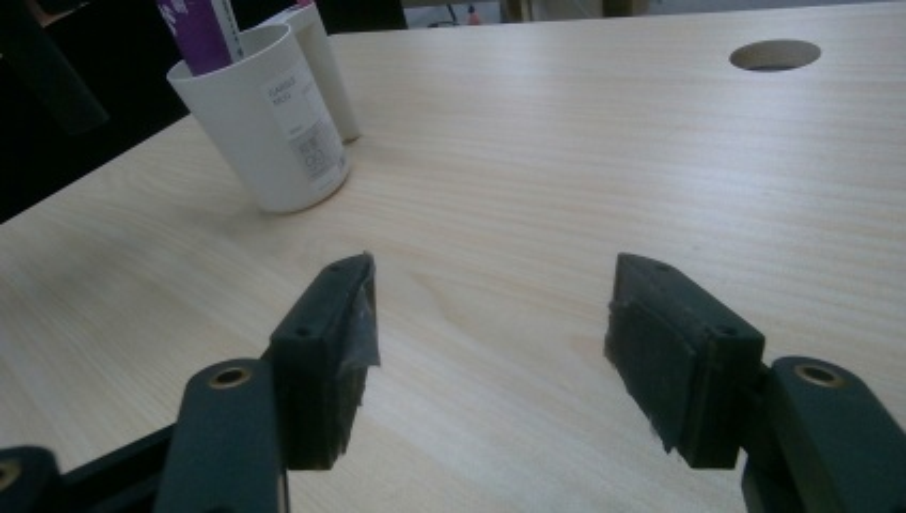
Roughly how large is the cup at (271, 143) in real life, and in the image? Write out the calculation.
Actual size ≈ 9.3 cm
Edge pixels: (234, 62), (302, 208)
Size in pixels = √((302 - 234)² + (208 - 62)²) = 161 px
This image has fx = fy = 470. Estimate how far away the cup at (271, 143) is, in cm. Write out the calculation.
Depth = focal length · actual size / size in pixels = 470 · 9.3 / 161 = 27.1 cm
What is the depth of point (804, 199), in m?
0.20
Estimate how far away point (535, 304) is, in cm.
20.0
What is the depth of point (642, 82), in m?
0.32
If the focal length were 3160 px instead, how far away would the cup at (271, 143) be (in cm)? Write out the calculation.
Depth = focal length · actual size / size in pixels = 3160 · 9.3 / 161 = 182.5 cm
